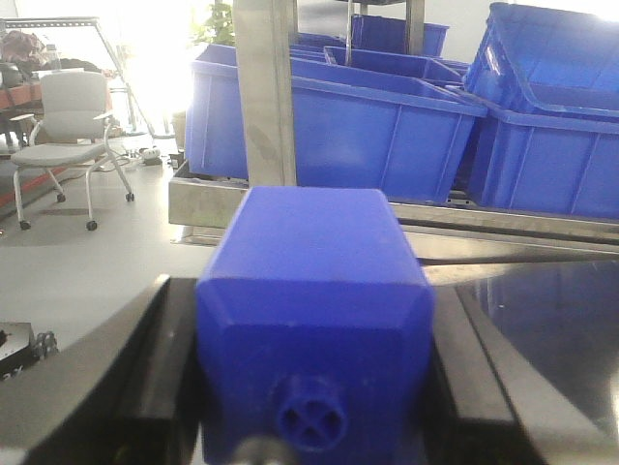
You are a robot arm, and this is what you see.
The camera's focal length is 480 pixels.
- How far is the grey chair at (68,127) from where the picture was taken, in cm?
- 253.0 cm
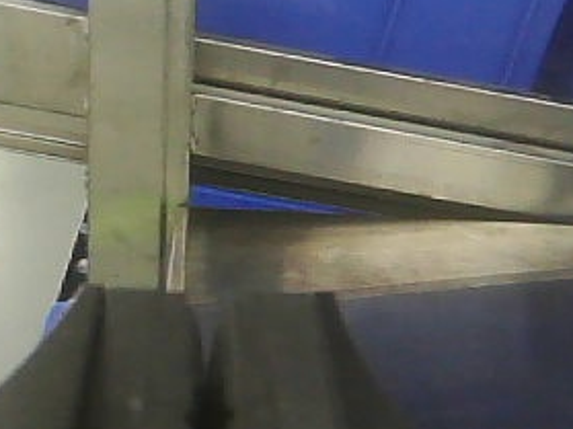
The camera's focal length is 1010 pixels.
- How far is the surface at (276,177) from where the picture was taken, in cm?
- 65.5 cm
